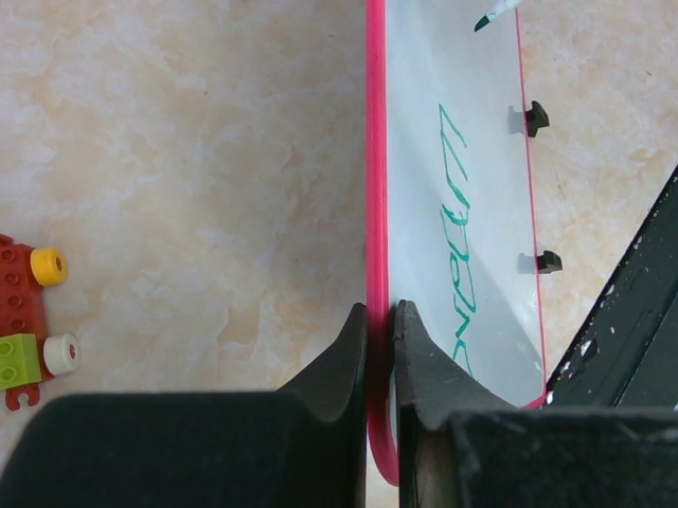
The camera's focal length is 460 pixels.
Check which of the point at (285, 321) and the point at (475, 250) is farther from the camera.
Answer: The point at (285, 321)
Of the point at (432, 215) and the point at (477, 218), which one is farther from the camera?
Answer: The point at (477, 218)
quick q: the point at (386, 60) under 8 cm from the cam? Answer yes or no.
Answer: No
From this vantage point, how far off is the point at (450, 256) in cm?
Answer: Approximately 20.2 cm
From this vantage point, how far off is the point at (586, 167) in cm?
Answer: Approximately 44.9 cm
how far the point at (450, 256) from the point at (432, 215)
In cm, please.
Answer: Approximately 2.5 cm
